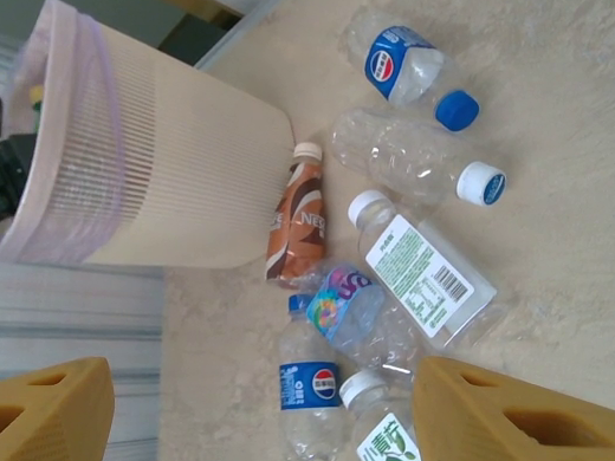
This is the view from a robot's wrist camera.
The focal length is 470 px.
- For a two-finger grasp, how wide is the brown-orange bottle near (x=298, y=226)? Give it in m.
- roughly 0.054 m
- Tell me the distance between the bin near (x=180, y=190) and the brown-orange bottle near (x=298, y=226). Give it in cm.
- Approximately 12.7 cm.
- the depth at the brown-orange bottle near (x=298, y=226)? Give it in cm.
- It's about 48.8 cm away.
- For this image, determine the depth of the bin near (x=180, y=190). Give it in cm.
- Approximately 46.1 cm.
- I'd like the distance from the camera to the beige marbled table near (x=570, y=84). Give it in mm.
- 341 mm, roughly.
